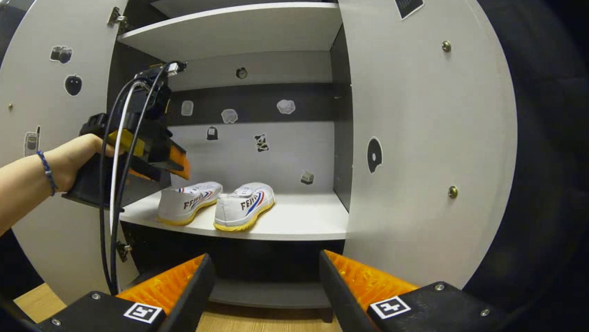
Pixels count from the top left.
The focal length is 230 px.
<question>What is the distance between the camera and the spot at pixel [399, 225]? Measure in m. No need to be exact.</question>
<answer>Approximately 0.18 metres.</answer>
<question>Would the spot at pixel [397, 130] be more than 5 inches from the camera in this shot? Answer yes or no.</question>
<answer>yes</answer>
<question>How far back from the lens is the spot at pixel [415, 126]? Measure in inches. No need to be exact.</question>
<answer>The depth is 6 inches.</answer>
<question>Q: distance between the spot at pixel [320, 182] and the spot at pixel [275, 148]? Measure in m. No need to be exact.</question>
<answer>Somewhere around 0.17 metres.</answer>
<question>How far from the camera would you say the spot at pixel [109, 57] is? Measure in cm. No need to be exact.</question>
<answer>I'd estimate 28 centimetres.</answer>
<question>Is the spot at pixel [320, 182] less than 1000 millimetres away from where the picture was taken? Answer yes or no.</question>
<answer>yes</answer>
